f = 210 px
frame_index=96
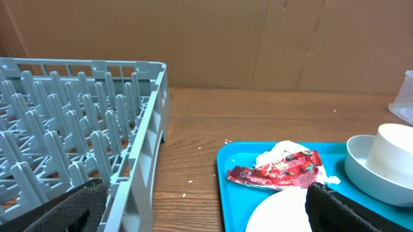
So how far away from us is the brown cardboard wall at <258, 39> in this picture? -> Approx. 552 millimetres
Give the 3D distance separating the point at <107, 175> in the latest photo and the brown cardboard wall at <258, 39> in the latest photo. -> Approx. 478 millimetres
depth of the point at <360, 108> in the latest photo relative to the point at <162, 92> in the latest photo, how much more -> Approx. 165 millimetres
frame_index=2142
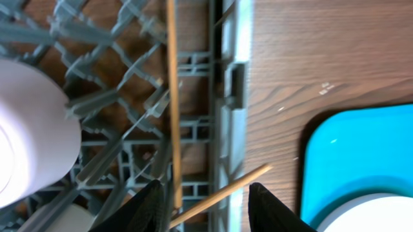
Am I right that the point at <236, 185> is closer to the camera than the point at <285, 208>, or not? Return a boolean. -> False
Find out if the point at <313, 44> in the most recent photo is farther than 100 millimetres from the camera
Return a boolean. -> True
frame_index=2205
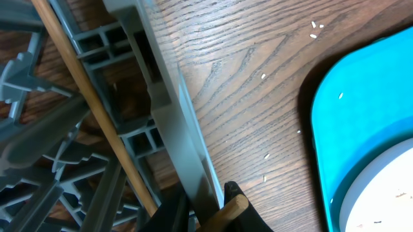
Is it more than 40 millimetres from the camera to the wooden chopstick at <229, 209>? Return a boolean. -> True
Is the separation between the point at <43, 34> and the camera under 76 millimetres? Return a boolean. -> False
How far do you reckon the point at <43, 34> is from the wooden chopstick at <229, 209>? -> Approx. 157 millimetres
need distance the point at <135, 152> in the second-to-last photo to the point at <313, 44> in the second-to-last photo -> Approx. 228 millimetres
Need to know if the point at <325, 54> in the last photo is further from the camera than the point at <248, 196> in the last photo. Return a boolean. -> False
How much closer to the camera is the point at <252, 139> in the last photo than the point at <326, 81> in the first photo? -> 430 millimetres
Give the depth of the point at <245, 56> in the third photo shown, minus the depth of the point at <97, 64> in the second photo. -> -45 millimetres
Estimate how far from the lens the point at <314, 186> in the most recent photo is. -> Approx. 231 millimetres
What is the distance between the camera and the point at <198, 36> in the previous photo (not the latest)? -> Approx. 215 millimetres
